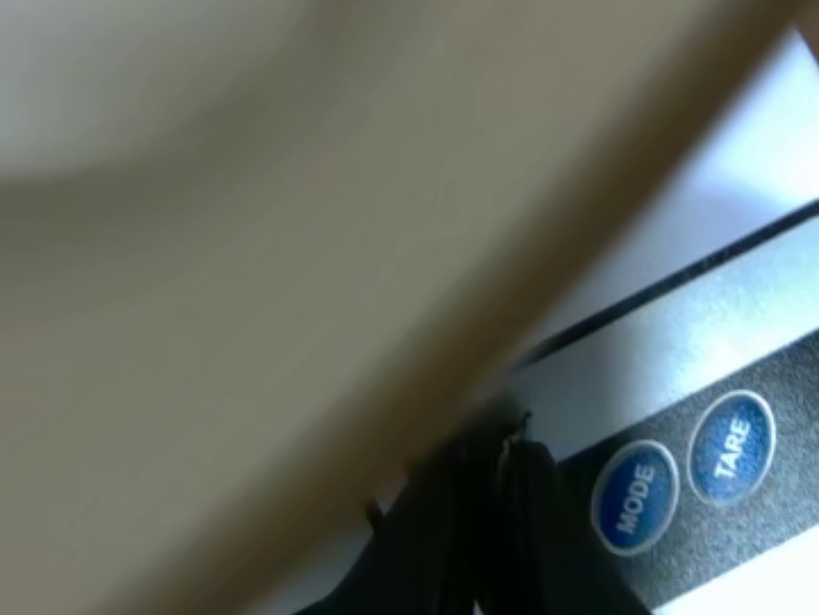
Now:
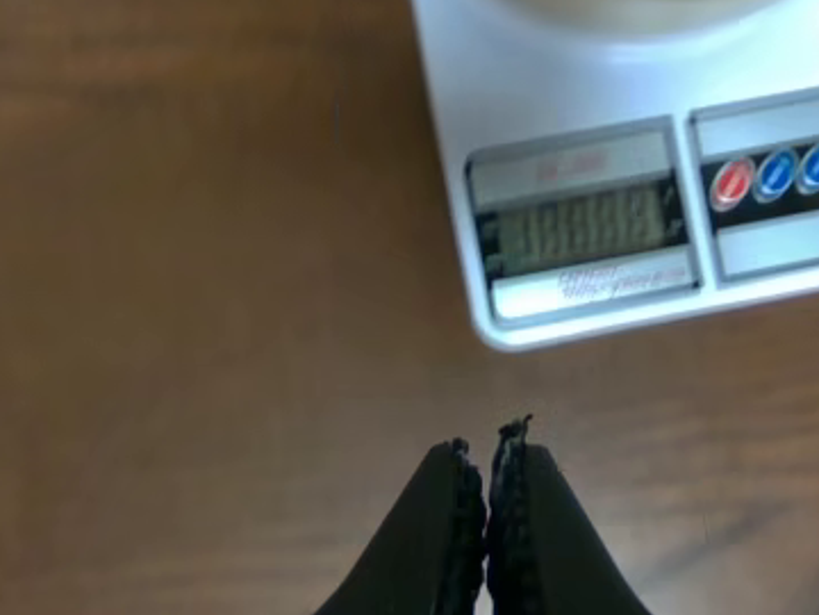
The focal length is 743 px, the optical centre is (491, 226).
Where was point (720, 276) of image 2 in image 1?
out of view
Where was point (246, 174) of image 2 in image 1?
out of view
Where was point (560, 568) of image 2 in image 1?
on the gripper
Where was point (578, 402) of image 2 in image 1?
out of view
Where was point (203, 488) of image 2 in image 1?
out of view
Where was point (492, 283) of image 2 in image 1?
out of view
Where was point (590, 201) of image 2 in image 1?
out of view
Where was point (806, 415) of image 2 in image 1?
out of view
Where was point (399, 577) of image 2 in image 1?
on the gripper
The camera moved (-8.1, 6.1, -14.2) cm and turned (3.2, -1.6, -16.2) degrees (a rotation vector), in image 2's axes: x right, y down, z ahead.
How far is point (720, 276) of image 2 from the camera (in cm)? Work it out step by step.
Match in image 1: out of view, so can't triangulate
Depth by eye ≈ 23.4 cm
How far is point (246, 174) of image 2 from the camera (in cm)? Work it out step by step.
Match in image 1: out of view, so can't triangulate
Depth by eye ≈ 25.8 cm
